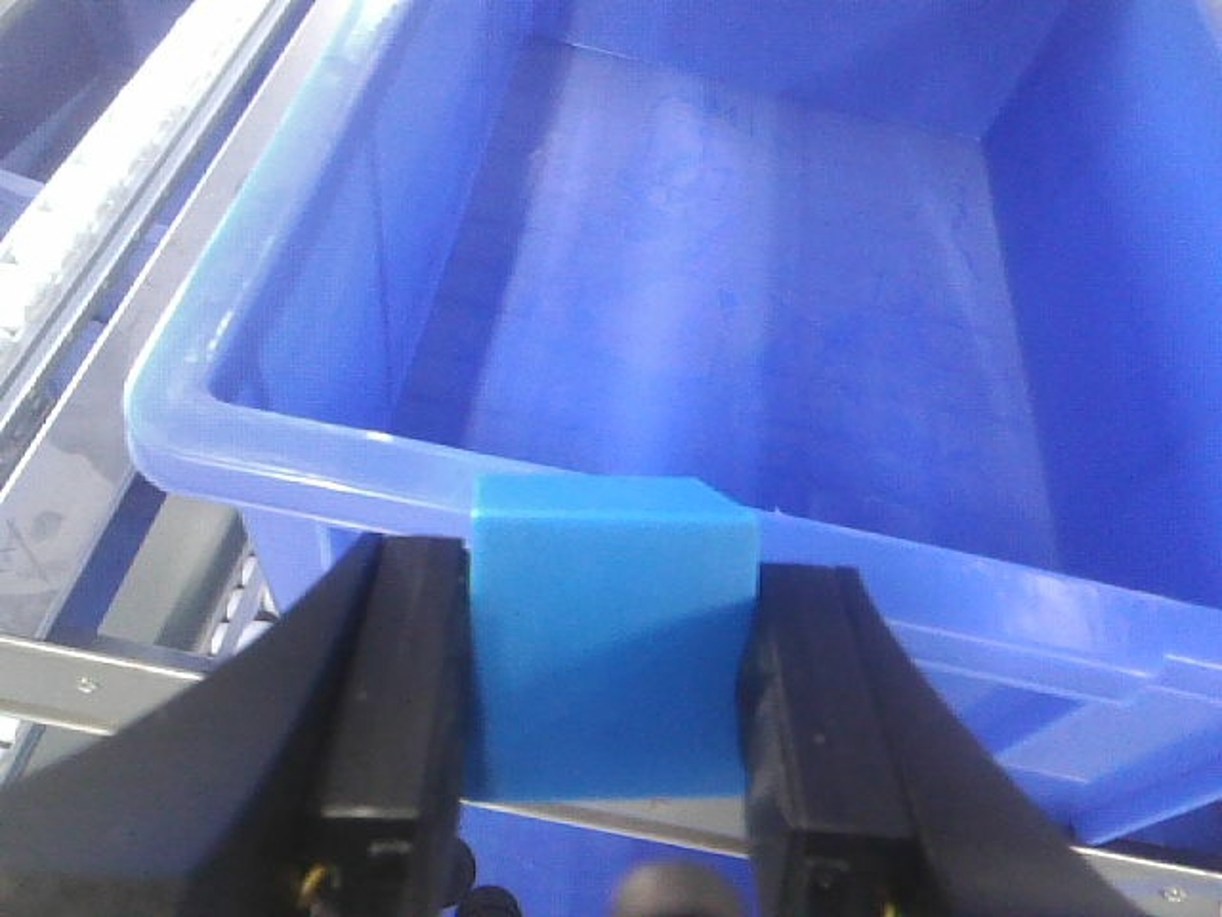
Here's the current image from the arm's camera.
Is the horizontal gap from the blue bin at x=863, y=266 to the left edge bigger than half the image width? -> Yes.
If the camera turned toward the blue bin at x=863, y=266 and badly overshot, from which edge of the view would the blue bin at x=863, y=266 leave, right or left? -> Left.
